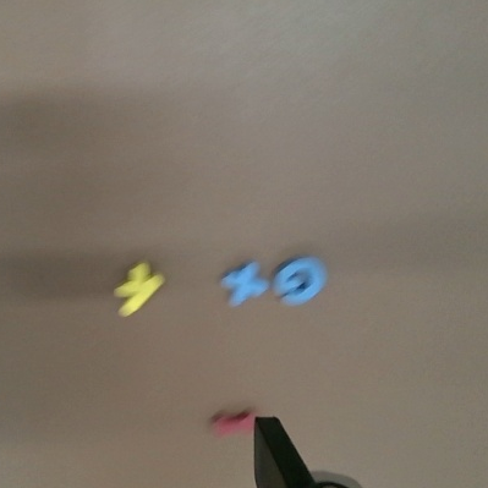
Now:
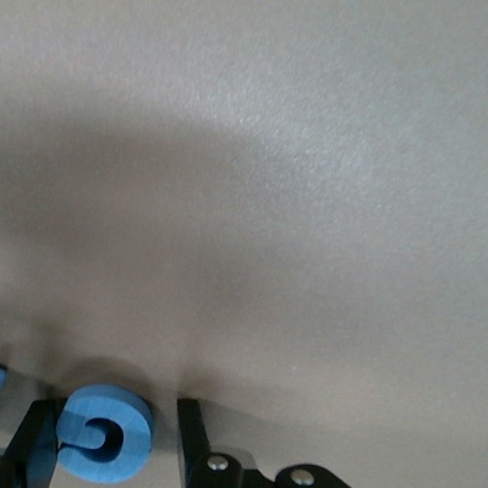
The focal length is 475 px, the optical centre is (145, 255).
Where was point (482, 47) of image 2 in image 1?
[452, 34]
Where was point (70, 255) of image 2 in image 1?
[291, 192]
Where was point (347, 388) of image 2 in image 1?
[434, 205]
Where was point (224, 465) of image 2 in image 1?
on the gripper
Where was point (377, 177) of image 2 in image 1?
[420, 107]
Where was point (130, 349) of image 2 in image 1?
[329, 224]
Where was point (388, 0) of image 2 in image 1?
[403, 31]
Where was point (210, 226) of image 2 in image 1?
[351, 157]
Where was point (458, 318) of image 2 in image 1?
[476, 154]
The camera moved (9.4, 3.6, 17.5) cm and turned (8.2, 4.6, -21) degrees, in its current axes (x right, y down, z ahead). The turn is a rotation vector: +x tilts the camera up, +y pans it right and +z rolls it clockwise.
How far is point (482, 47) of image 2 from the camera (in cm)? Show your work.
In image 1: (452, 34)
Lens distortion: small
With the camera's turn undone = (452, 34) rotated by (-8.2, -4.6, 21) degrees = (432, 224)
Parallax in y = 224 - 47 = 177 px
Pixels from centre = 224 - 255 = -31 px
Depth = (focal length · move down - pixels from centre · move ahead) / parallax = (475 · 3.6 - (-31) · 17.5) / 177 = (1710 - (-542.5)) / 177 = 2252.5 / 177 = 12.7 cm
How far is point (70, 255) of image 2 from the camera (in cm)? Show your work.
In image 1: (291, 192)
Lens distortion: small
With the camera's turn undone = (291, 192) rotated by (-8.2, -4.6, 21) degrees = (251, 308)
Parallax in x = 251 - 70 = 181 px
Pixels from centre = 251 - 145 = 106 px
Depth = (focal length · move right - pixels from centre · move ahead) / parallax = (475 · 9.4 - 106 · 17.5) / 181 = (4465 - 1855) / 181 = 2610 / 181 = 14.4 cm
